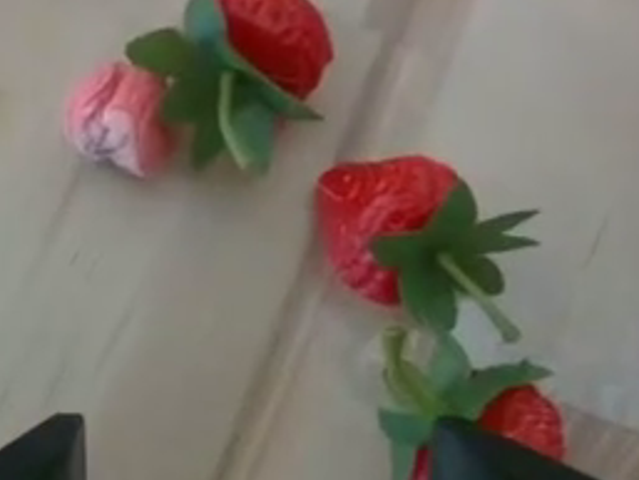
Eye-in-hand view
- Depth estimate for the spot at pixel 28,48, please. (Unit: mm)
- 195 mm
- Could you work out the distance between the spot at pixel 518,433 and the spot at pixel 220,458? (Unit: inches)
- 2.5 in
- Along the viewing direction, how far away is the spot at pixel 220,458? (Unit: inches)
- 7.1 in
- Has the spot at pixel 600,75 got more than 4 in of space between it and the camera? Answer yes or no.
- yes
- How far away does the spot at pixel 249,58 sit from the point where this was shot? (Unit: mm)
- 173 mm
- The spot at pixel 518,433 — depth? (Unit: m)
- 0.165 m
